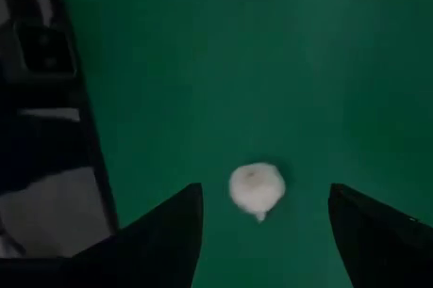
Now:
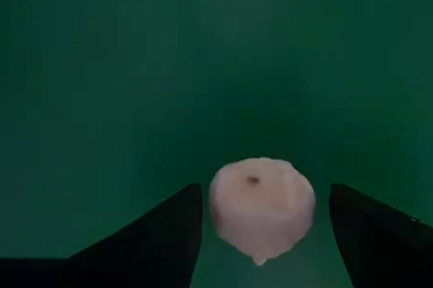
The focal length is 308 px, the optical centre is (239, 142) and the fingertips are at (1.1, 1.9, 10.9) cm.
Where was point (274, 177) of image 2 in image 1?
[262, 172]
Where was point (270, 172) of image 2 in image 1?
[260, 170]
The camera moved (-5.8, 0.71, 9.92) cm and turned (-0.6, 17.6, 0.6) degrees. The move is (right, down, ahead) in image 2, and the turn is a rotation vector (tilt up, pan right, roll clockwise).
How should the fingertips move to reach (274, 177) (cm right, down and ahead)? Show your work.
Same point in image 1: (262, 172)
Lens distortion: small
Without the rotation = (262, 172) rotated by (0.6, -17.6, -0.6) degrees = (166, 170)
Shift in x = 166 - 274 = -108 px
Pixels from centre = 166 - 239 = -73 px
Depth = (focal length * move right - pixels from centre * move ahead) / shift = (308 * (-5.8) - (-73) * 9.92) / (-108) = (-1786.4 - (-724.16)) / (-108) = -1062.24 / (-108) = 9.8 cm
Right of the camera = (x - centre x) * depth / focal length = (274 - 239) * 9.8 / 308 = 1.1 cm
Down from the camera = (y - centre y) * depth / focal length = (177 - 142) * 9.8 / 308 = 1.1 cm
Offset = (right, down, depth) - fingertips = (1.1, 1.1, 9.8) - (1.1, 1.9, 10.9) = (0.0, -0.8, -1.1) cm
Between the fingers? maybe
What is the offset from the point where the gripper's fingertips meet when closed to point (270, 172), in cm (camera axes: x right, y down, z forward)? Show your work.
Same point in image 1: (260, 170)
Lens distortion: small
Without the rotation = (260, 170) rotated by (0.6, -17.6, -0.6) degrees = (164, 168)
Shift in x = 164 - 270 = -106 px
Pixels from centre = 164 - 239 = -75 px
Depth = (focal length * move right - pixels from centre * move ahead) / shift = (308 * (-5.8) - (-75) * 9.92) / (-106) = (-1786.4 - (-744)) / (-106) = -1042.4 / (-106) = 9.8 cm
Right of the camera = (x - centre x) * depth / focal length = (270 - 239) * 9.8 / 308 = 1.0 cm
Down from the camera = (y - centre y) * depth / focal length = (172 - 142) * 9.8 / 308 = 1.0 cm
Offset = (right, down, depth) - fingertips = (1.0, 1.0, 9.8) - (1.1, 1.9, 10.9) = (-0.1, -0.9, -1.1) cm
Between the fingers? maybe
